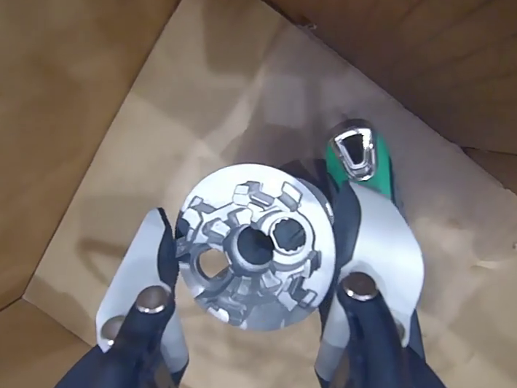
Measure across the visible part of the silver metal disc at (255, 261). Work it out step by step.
Real span ≈ 5.4 cm
Edges: (255, 163), (255, 330)
Span in the image = 330 - 163 = 167 px
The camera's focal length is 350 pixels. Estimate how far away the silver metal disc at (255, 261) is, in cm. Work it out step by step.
Depth = focal length · real span / span in the image = 350 · 5.4 / 167 = 11.3 cm
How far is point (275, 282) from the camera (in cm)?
11.5
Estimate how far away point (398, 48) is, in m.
0.103
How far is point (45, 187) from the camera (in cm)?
16.0
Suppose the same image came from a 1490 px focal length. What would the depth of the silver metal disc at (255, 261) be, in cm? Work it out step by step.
Depth = focal length · real span / span in the image = 1490 · 5.4 / 167 = 48.2 cm
